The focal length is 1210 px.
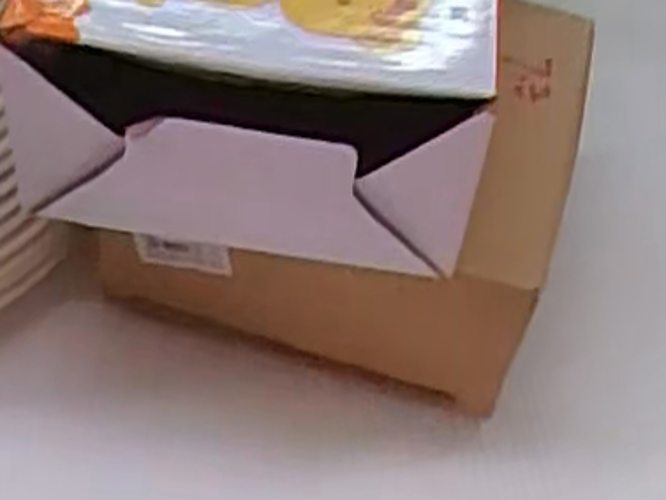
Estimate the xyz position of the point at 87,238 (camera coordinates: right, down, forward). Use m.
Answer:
(-0.109, -0.005, 0.527)

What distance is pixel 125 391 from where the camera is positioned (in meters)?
0.55

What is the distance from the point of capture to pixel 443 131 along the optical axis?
40.9 centimetres

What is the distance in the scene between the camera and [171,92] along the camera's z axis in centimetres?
46.9

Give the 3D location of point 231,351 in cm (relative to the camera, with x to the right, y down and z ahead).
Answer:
(-4.7, 4.7, 55.9)

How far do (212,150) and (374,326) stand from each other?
15.0 centimetres

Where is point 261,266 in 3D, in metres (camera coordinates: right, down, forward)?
(-0.031, 0.007, 0.526)

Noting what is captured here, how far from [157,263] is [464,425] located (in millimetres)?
152

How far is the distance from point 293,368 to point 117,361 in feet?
0.27

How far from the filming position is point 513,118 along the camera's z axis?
1.819 feet

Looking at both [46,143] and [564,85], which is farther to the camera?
[564,85]

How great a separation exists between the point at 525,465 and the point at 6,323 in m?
0.24

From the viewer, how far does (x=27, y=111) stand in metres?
0.46

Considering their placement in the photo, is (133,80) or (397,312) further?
(397,312)

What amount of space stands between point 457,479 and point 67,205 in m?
0.20

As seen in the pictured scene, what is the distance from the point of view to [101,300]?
551mm

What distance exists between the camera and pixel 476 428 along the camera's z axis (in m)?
0.53

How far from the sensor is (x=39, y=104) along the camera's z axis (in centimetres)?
44.8

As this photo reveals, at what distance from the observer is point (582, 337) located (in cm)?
56.3

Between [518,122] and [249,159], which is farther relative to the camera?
[518,122]
